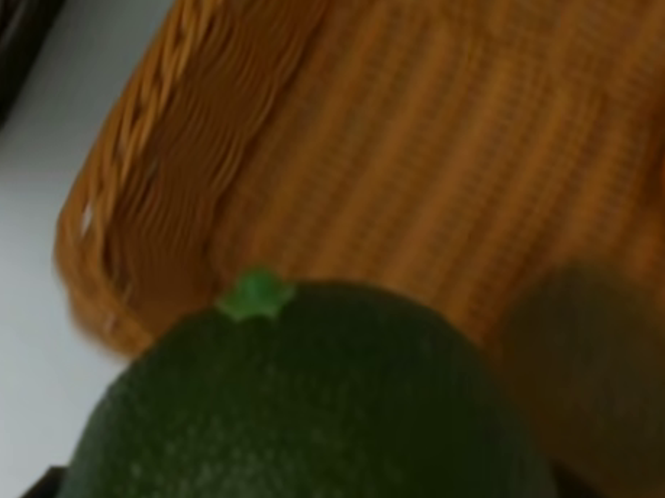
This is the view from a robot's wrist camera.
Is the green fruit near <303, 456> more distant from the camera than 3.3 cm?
Yes
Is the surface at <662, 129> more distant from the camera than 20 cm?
Yes
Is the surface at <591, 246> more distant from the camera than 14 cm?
Yes
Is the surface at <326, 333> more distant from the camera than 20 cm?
No
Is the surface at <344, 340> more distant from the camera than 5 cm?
Yes
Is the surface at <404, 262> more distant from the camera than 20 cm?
Yes
